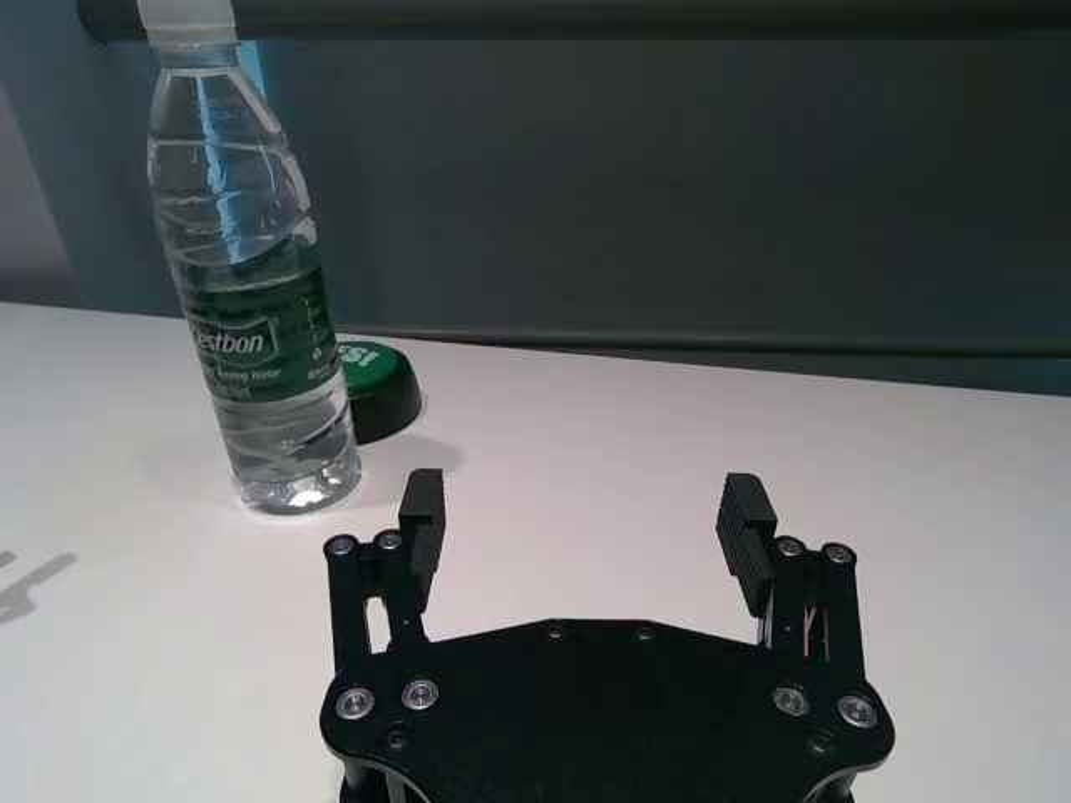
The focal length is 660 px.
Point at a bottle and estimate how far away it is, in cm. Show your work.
Pixel: (236, 230)
Edge pixels: (169, 267), (315, 236)
Size in pixels = √((315 − 169)² + (267 − 236)²) = 149 px
Actual size ≈ 6.0 cm
Depth = focal length × actual size / size in pixels = 660 × 6.0 / 149 = 26.6 cm
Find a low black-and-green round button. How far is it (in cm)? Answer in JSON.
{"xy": [380, 380], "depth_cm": 38.6}
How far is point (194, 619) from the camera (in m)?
0.27
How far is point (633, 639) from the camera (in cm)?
11.1
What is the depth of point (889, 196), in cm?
73.1
